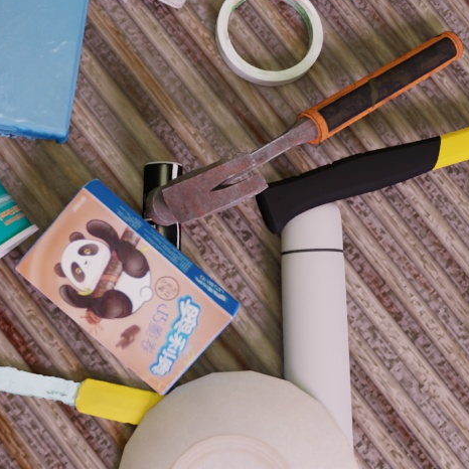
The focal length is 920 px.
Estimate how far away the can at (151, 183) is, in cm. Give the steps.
Opposite edges: (175, 162), (172, 245)
Real span across the view ~ 6.8 cm
Apparent span = sqrt((175 - 172)**2 + (245 - 162)**2) = 83 px
Depth = focal length * real span / apparent span = 920 * 6.8 / 83 = 75.4 cm
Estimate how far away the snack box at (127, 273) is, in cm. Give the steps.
Opposite edges: (54, 220), (205, 350)
Real span across the view ~ 15.3 cm
Apparent span = sqrt((205 - 54)**2 + (350 - 220)**2) = 199 px
Depth = focal length * real span / apparent span = 920 * 15.3 / 199 = 70.7 cm
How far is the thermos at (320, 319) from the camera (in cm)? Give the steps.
Opposite edges: (334, 202), (344, 435)
Real span across the view ~ 18.7 cm
Apparent span = sqrt((344 - 334)**2 + (435 - 202)**2) = 233 px
Depth = focal length * real span / apparent span = 920 * 18.7 / 233 = 73.8 cm
